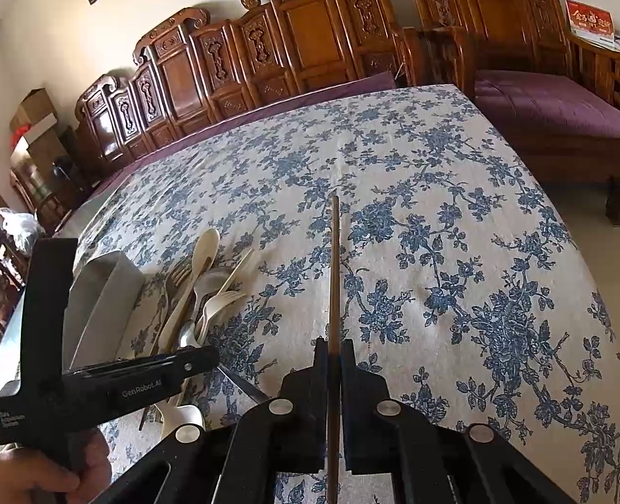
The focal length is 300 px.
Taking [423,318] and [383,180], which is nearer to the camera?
[423,318]

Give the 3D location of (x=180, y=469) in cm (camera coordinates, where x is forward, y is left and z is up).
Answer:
(4.9, 3.1, -4.8)

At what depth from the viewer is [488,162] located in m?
0.31

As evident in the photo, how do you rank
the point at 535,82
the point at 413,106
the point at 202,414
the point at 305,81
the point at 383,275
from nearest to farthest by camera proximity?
the point at 202,414, the point at 383,275, the point at 413,106, the point at 535,82, the point at 305,81

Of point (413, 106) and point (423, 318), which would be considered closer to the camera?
point (423, 318)

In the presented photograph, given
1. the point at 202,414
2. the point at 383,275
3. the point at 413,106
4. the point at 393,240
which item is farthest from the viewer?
the point at 413,106

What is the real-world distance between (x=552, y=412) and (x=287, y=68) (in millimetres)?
1396

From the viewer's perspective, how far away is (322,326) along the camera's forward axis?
234 mm

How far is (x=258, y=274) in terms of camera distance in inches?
11.88

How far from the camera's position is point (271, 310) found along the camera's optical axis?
0.865 ft

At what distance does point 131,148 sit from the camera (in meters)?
1.53

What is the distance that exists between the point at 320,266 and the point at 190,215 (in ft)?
0.90

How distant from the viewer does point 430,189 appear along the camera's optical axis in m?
0.31

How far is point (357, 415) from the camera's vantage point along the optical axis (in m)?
0.07

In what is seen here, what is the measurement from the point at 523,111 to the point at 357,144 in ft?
1.75

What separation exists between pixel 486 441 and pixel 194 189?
1.842 feet

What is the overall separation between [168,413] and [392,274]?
0.753 feet

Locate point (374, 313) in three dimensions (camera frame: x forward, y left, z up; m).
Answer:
(0.226, -0.050, -0.048)

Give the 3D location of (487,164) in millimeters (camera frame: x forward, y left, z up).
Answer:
(310, -215, 114)

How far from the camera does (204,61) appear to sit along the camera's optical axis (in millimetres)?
1179

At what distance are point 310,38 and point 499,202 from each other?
118.5 cm

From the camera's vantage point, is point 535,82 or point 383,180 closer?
point 383,180

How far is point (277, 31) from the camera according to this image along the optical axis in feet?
3.44
